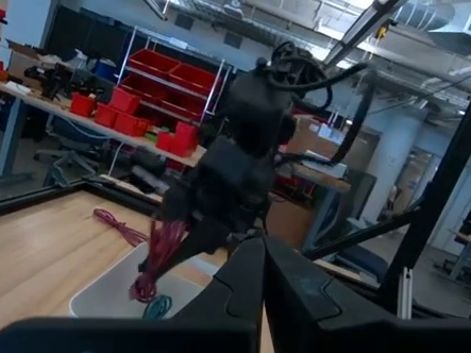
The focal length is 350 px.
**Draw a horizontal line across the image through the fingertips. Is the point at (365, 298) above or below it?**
Below.

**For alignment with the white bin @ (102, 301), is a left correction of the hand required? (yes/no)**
Yes.

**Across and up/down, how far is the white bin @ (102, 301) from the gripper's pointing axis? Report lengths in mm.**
146 to the left; 168 down

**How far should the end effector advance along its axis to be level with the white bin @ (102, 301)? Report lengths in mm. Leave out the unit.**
196

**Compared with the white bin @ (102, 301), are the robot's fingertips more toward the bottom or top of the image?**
Top.

